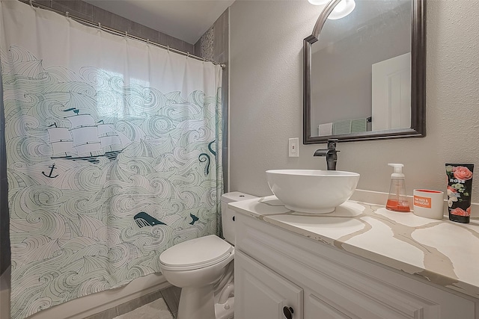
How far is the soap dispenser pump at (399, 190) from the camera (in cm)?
71.3
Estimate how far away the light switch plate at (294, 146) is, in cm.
117.4
